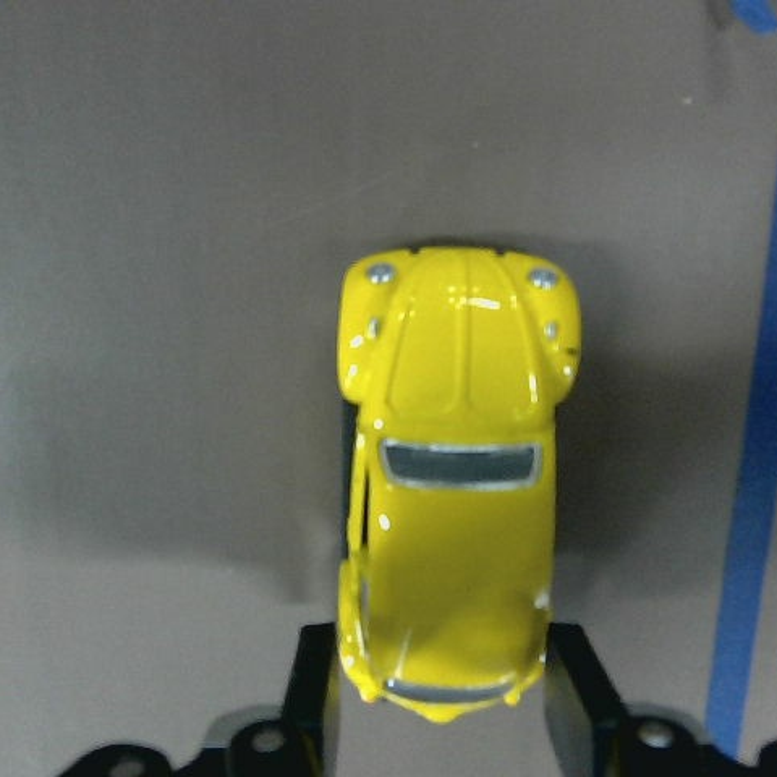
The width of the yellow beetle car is 3.9 cm.
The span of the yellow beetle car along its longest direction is 9.1 cm.
